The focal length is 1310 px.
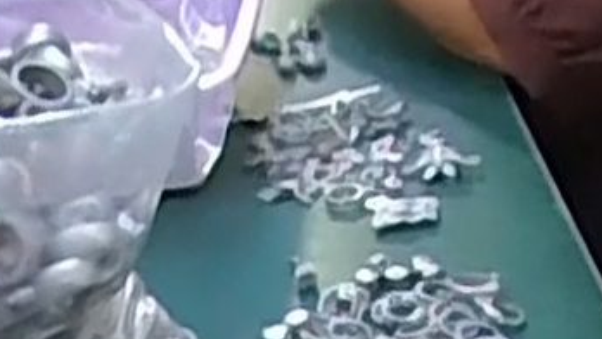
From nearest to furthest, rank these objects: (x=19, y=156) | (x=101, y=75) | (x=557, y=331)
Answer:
(x=19, y=156) → (x=101, y=75) → (x=557, y=331)

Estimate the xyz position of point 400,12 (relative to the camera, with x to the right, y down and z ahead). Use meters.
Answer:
(0.078, -0.124, 1.047)

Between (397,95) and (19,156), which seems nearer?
(19,156)

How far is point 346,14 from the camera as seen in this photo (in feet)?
3.467

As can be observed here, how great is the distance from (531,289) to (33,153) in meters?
0.280

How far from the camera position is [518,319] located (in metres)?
0.629

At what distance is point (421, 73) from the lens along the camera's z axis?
36.46 inches

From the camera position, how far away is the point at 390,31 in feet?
3.387

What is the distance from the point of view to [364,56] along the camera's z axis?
38.57 inches

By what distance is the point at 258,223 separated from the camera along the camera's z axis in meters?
0.762

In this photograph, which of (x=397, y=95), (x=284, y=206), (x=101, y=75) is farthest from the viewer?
(x=397, y=95)

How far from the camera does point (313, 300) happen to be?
0.680m

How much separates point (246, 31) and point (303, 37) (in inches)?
3.17

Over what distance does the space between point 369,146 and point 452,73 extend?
0.131 metres

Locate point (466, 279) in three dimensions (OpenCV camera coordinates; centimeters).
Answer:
(8.2, 5.5, 65.7)

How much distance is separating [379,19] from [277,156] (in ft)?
0.829

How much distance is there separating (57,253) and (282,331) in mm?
207

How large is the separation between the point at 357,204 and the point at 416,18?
30.4cm

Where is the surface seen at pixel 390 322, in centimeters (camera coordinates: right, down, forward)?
(4.3, 7.5, 64.1)

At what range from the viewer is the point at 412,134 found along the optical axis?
0.821 metres

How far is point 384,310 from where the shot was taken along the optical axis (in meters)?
0.650

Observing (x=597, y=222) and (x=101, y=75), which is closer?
(x=101, y=75)

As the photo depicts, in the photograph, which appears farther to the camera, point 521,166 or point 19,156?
point 521,166
